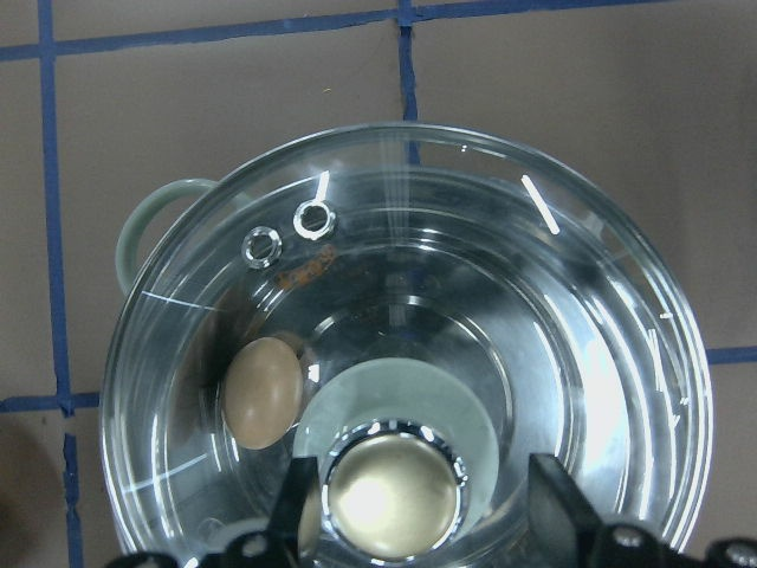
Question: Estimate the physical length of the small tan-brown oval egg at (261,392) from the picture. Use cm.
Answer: Roughly 5.7 centimeters

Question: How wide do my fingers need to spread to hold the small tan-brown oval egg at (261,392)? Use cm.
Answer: Roughly 4.0 centimeters

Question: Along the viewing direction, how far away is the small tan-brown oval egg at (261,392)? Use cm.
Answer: Roughly 28.2 centimeters

